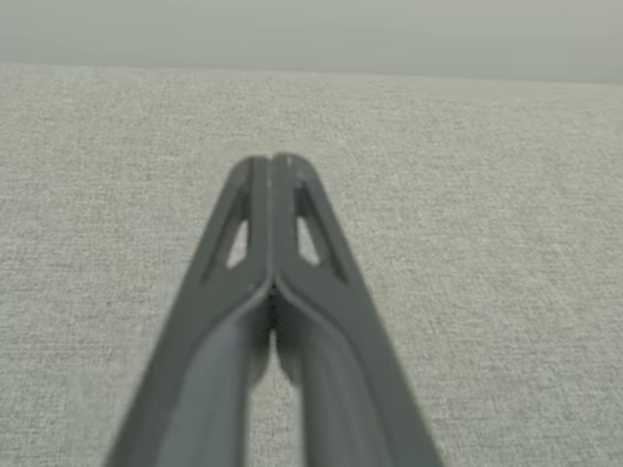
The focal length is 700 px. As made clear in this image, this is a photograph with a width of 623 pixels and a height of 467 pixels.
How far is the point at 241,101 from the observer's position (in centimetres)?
41.6

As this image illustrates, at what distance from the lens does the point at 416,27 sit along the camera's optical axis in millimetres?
682

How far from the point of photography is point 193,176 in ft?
1.123

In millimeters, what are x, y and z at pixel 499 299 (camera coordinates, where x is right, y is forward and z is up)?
(78, 305, -26)

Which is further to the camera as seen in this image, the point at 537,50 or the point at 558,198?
the point at 537,50

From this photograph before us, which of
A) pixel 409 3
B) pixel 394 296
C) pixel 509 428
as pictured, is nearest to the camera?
pixel 509 428

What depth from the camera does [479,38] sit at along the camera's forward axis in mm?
695

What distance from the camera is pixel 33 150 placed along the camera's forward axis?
0.346 meters

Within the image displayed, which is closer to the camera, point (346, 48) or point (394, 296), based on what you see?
point (394, 296)

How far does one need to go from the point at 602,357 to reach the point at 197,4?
50.3 centimetres

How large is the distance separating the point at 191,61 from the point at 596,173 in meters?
0.433

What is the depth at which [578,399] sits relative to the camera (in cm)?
27.3

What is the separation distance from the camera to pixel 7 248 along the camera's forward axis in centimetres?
29.1

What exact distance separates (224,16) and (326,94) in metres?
0.272

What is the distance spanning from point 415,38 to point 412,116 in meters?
0.296

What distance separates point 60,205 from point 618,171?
0.982 feet

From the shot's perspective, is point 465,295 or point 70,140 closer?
point 465,295

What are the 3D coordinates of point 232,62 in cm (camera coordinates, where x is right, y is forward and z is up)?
(-8.1, 69.6, 17.7)

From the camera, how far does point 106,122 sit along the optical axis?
1.235ft

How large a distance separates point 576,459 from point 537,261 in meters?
0.097

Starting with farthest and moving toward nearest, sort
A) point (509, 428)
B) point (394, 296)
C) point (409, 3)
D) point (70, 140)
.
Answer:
point (409, 3), point (70, 140), point (394, 296), point (509, 428)

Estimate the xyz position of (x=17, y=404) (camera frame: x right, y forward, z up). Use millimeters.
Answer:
(-101, 239, -59)

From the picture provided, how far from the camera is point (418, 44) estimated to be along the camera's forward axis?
695mm
